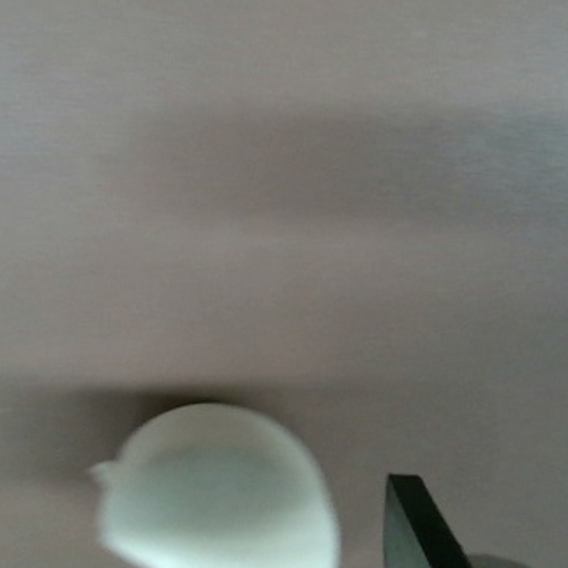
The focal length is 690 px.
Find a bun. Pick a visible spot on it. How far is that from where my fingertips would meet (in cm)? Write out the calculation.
Where the fingertips would meet: at (183, 514), depth ~ 16.4 cm
Bun: at (223, 514), depth ~ 17.2 cm
Ahead = object depth - fingertip depth = 17.2 - 16.4 = 0.8 cm
Right of the fingertips ~ 1.0 cm
Down from the fingertips ~ 0.3 cm
Distance = sqrt(ahead**2 + right**2 + down**2) = sqrt(0.8**2 + 1.0**2 + 0.3**2) = 1.3 cm
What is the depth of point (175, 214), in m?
0.191
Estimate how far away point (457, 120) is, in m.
0.189
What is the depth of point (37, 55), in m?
0.183
